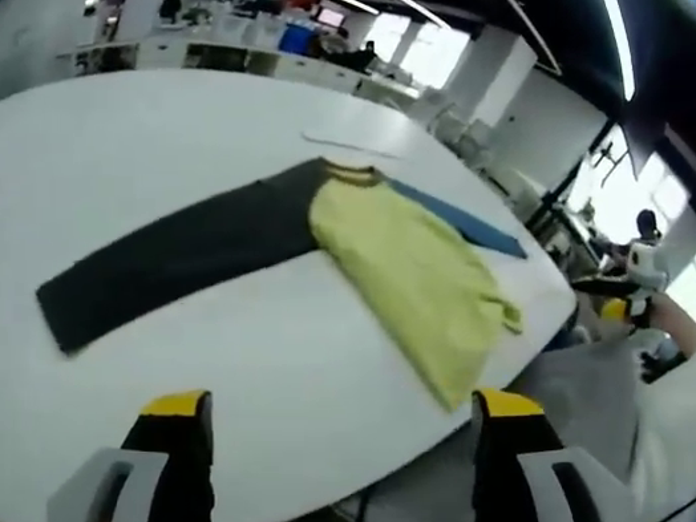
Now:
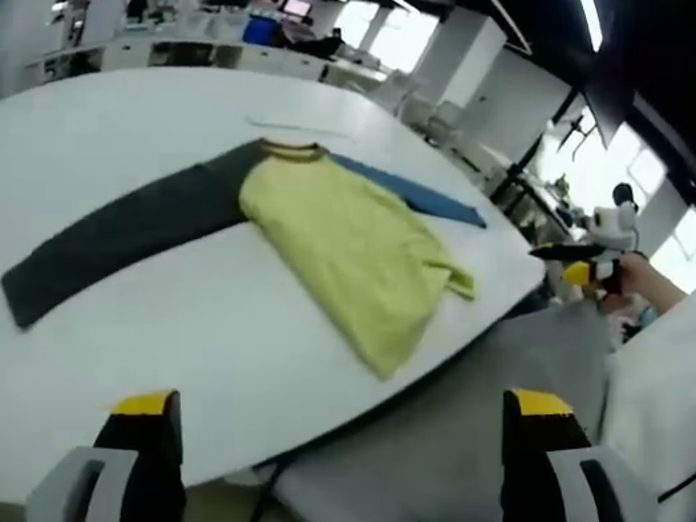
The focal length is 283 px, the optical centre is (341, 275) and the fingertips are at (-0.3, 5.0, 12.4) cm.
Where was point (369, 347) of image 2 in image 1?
[438, 380]
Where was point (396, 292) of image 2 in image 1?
[459, 327]
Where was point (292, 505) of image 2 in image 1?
out of view
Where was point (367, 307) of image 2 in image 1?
[435, 340]
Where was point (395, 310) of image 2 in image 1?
[459, 344]
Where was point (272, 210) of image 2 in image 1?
[344, 237]
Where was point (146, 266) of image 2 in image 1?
[214, 292]
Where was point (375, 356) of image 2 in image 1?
[443, 389]
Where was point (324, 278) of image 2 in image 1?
[395, 309]
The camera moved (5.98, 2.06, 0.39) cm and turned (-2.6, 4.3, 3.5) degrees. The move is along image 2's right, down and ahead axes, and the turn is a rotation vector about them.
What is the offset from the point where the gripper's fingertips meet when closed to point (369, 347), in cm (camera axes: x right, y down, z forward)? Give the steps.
Same point in image 1: (438, 380)
Lens distortion: too large to triangulate
Estimated depth ≈ 27.1 cm
Right of the camera ≈ 2.7 cm
Down from the camera ≈ 7.1 cm
Offset = (right, down, depth) - fingertips = (2.7, 7.1, 27.1) - (-0.3, 5.0, 12.4) = (3.0, 2.1, 14.7) cm
Between the fingers? no
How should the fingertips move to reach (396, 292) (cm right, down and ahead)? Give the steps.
Same point in image 1: (459, 327)
Lens distortion: too large to triangulate
Estimated depth ≈ 33.6 cm
Right of the camera ≈ 6.7 cm
Down from the camera ≈ 2.1 cm
Offset = (right, down, depth) - fingertips = (6.7, 2.1, 33.6) - (-0.3, 5.0, 12.4) = (7.0, -2.9, 21.2) cm
Between the fingers? no
